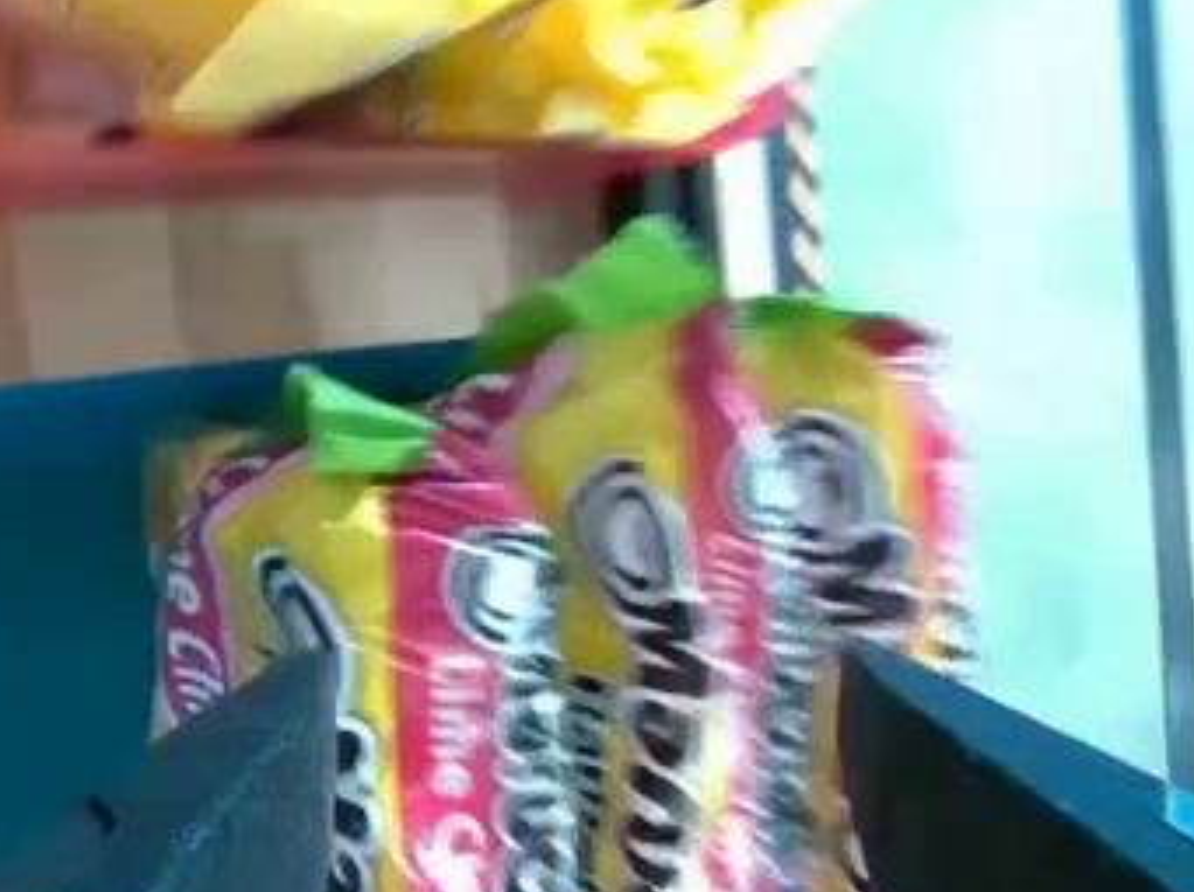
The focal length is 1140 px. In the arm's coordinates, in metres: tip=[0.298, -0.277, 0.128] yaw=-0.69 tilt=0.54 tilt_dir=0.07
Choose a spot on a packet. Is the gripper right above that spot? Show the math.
Packet: at (362, 554)
Spot straight below the gripper: (491, 659)
Offset right in the picture ≈ -0.016 m
Offset up in the picture ≈ 0.013 m
Picture right, in the arm's axes = (cos(yaw), sin(yaw)) = (cos(-0.69), sin(-0.69)) = (0.771, -0.637)
Picture up, in the arm's axes = (-sin(yaw), cos(yaw)) = (0.637, 0.771)
Move = offset right × picture right + offset up × picture up = -0.016 × (0.771, -0.637) + 0.013 × (0.637, 0.771) = (-0.004, 0.020) m
Goal = tip + move = (0.298, -0.277) + (-0.004, 0.020) = (0.294, -0.257) m
Distance to move = √((-0.004)² + 0.020²) = 0.02040 m
Lined up (within 0.02 m)? 0.02040 ≥ 0.02, so no
